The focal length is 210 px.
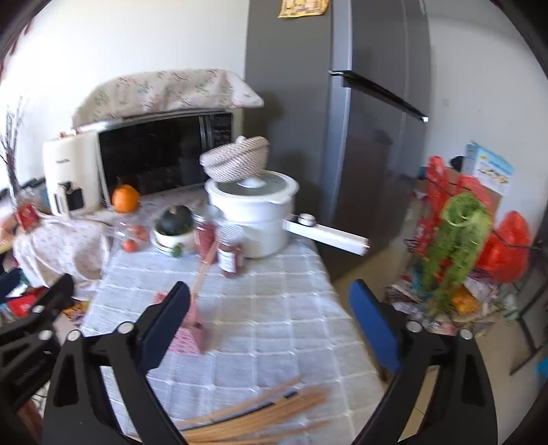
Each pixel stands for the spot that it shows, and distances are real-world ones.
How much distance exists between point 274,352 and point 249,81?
40.38 inches

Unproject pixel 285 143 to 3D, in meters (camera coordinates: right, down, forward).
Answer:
(0.056, -0.304, 0.733)

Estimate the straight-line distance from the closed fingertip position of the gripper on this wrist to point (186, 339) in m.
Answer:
0.252

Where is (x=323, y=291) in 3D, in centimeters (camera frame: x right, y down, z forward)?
(12.4, 15.3, 46.7)

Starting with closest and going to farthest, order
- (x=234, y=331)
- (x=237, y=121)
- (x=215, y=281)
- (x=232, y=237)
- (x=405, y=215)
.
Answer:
(x=234, y=331), (x=232, y=237), (x=215, y=281), (x=237, y=121), (x=405, y=215)

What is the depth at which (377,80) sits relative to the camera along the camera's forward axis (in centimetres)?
48.5

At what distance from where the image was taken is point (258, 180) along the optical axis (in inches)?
21.25

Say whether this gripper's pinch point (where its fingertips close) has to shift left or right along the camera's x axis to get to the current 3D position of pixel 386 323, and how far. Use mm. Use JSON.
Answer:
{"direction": "right", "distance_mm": 48}

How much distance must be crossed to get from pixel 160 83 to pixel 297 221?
557mm

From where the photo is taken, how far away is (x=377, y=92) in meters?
0.536

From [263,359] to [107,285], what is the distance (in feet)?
1.410

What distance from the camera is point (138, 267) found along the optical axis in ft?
1.602

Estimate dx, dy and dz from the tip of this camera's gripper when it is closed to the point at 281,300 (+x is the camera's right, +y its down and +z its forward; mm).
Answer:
(25, 126, 318)

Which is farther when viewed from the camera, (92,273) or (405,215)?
(405,215)

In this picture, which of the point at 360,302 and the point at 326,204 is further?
the point at 326,204

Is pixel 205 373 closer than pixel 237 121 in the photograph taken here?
Yes

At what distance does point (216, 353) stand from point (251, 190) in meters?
0.374

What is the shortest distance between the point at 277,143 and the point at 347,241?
49.1cm

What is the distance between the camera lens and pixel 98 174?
0.547m

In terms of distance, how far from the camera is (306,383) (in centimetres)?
27.8

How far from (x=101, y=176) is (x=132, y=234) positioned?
0.213 m

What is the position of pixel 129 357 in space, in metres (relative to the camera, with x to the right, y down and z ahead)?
(-0.049, 0.046, 0.051)

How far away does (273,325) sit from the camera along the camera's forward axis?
38.9 centimetres

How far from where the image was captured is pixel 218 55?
729mm

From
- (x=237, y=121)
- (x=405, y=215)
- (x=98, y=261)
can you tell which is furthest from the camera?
(x=405, y=215)

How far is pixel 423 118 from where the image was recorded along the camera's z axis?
2.693 feet

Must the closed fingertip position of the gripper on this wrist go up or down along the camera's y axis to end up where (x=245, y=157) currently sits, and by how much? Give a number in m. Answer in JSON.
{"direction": "up", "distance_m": 0.195}
